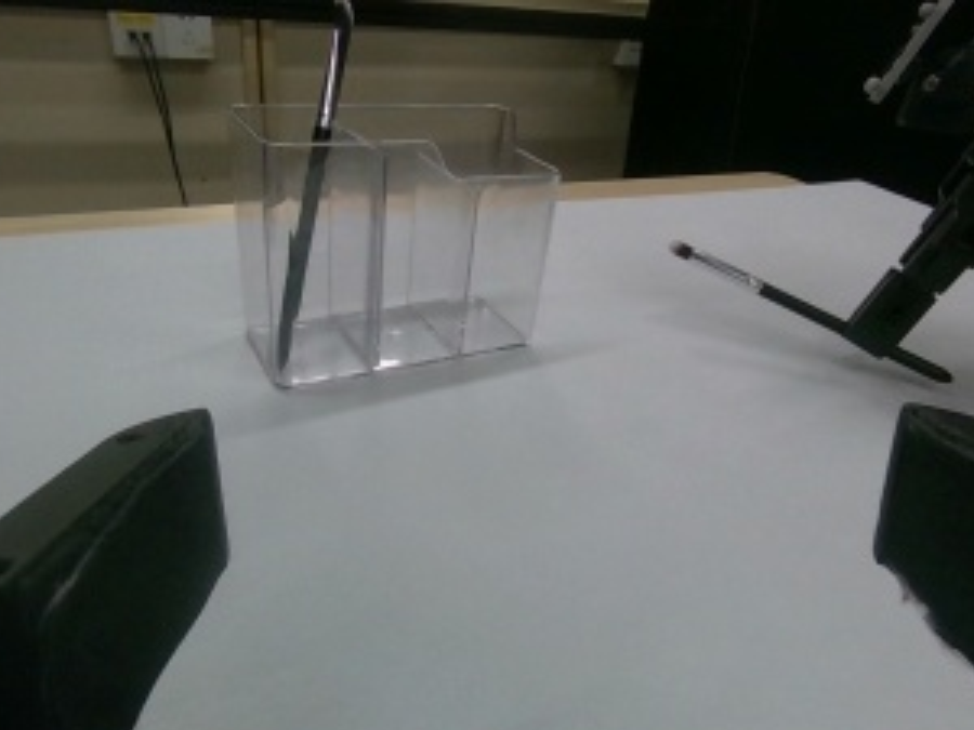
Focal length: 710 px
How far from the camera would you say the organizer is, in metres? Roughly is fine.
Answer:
0.28 m
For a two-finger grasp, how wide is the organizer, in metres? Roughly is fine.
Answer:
0.13 m
